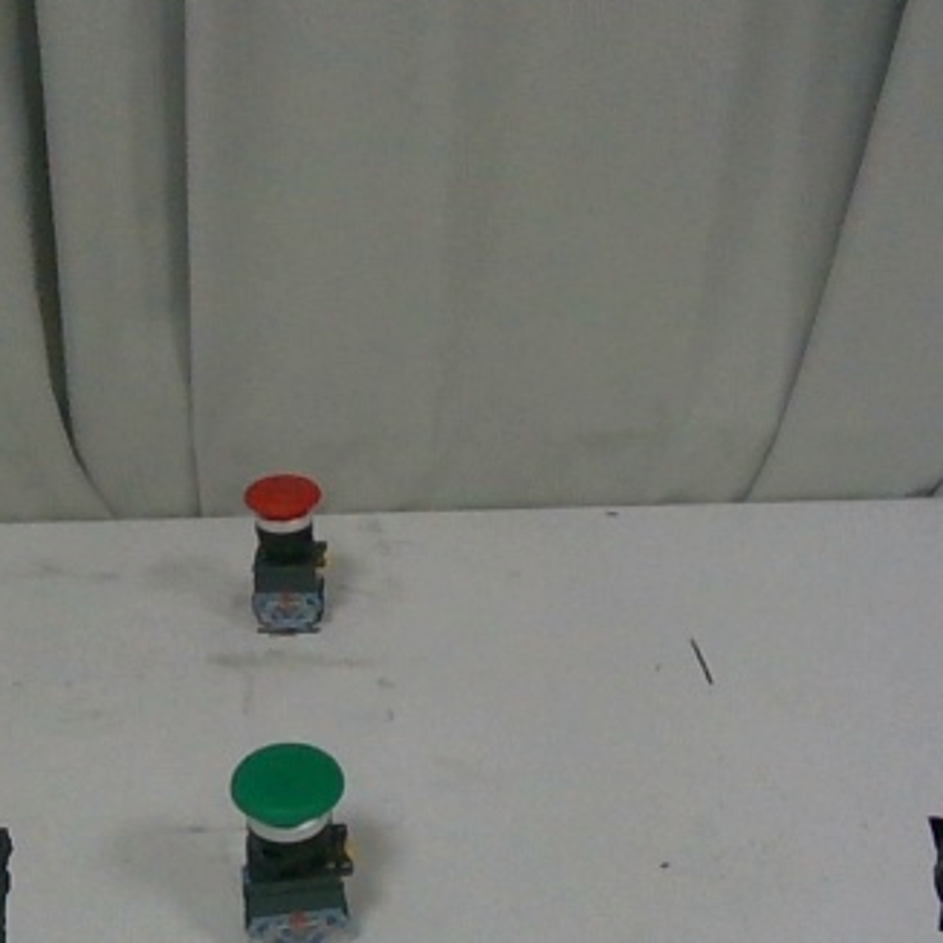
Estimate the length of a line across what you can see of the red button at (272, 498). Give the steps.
True size: about 3.7 cm
Endpoints: (244, 498), (319, 498)
Size in pixels = 319 - 244 = 75 px
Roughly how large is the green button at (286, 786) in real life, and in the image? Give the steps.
True size: about 3.9 cm
Endpoints: (232, 786), (342, 786)
Size in pixels = 342 - 232 = 110 px
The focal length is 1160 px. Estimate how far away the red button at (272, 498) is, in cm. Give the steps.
Distance = focal length * true size / size in pixels = 1160 * 3.7 / 75 = 57.2 cm
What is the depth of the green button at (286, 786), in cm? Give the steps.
Distance = focal length * true size / size in pixels = 1160 * 3.9 / 110 = 41.1 cm
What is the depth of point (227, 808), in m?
0.489
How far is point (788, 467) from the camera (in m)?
0.684
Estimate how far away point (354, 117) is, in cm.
55.6
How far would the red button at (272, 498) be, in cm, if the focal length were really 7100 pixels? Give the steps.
Distance = focal length * true size / size in pixels = 7100 * 3.7 / 75 = 350.3 cm
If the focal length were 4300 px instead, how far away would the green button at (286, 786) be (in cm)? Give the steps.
Distance = focal length * true size / size in pixels = 4300 * 3.9 / 110 = 152.5 cm
